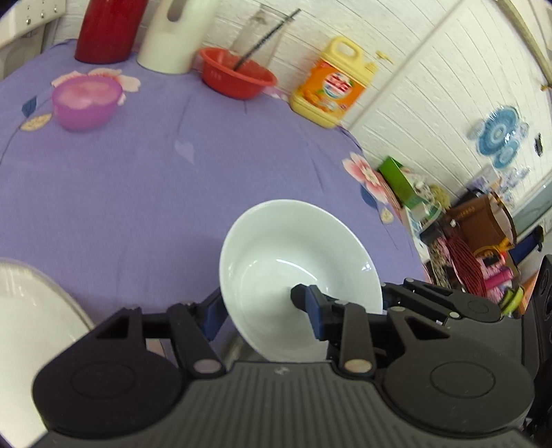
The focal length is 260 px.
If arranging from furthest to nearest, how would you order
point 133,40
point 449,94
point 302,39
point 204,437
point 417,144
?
1. point 417,144
2. point 449,94
3. point 302,39
4. point 133,40
5. point 204,437

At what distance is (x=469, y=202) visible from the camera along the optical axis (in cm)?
89.7

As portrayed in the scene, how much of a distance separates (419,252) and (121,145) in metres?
0.713

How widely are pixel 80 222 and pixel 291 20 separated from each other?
0.499 metres

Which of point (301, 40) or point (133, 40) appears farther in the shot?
point (301, 40)

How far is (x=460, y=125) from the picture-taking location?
2.629 ft

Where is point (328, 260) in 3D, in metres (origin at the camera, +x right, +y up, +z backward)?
(0.032, -0.023, -0.187)

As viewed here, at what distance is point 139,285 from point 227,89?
0.418 m

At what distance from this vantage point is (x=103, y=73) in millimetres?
305

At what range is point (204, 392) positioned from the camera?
0.048 meters

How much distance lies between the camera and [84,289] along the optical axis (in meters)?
0.151

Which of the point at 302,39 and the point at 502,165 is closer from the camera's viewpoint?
the point at 302,39

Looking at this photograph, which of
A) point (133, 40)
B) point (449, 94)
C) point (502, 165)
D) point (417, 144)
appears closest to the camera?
point (133, 40)

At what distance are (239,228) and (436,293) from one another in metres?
0.146

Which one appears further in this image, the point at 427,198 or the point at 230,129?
the point at 427,198

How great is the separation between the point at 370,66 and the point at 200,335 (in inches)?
26.34

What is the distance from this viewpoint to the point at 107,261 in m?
0.176

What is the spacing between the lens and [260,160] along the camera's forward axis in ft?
1.251

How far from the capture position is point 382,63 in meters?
0.596

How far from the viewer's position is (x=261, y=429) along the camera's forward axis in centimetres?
3.9

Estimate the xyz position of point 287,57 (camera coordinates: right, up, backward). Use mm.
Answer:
(7, 447, -562)

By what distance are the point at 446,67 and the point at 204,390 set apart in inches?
37.82

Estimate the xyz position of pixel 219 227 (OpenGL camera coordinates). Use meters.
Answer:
(-0.068, 0.001, -0.265)
